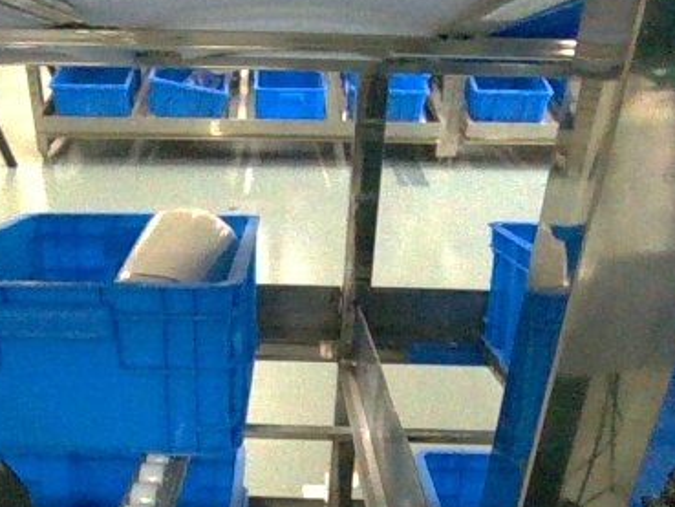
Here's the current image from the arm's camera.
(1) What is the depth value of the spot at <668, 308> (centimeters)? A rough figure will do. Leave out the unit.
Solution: 22
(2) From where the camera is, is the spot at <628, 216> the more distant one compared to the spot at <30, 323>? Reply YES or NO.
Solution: NO.
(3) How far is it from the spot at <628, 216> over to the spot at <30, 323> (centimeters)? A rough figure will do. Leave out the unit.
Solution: 52
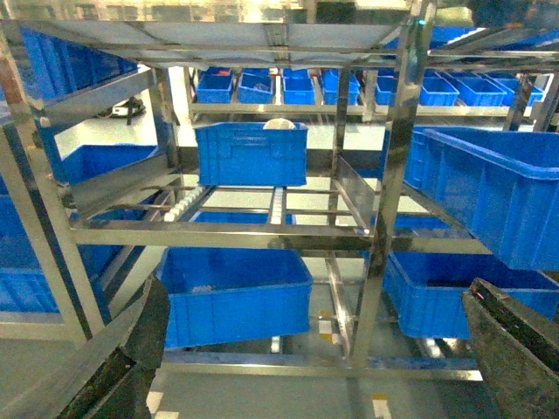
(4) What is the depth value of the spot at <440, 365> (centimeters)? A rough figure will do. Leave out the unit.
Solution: 91
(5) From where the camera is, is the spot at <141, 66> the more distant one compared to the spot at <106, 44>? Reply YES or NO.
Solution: YES.
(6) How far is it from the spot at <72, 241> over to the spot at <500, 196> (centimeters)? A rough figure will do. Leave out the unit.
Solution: 81
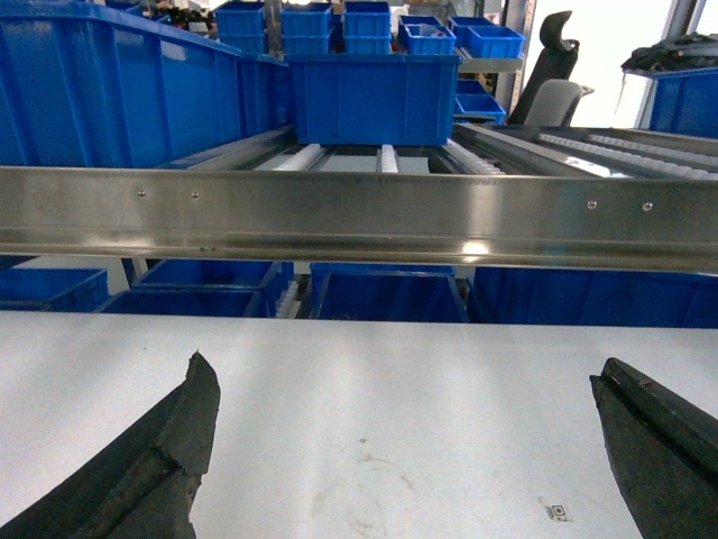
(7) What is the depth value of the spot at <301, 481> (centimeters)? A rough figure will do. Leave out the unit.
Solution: 36
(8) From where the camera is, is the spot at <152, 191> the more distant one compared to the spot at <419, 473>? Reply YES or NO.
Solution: YES.
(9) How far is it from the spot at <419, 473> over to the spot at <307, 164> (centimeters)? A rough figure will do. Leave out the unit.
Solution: 54
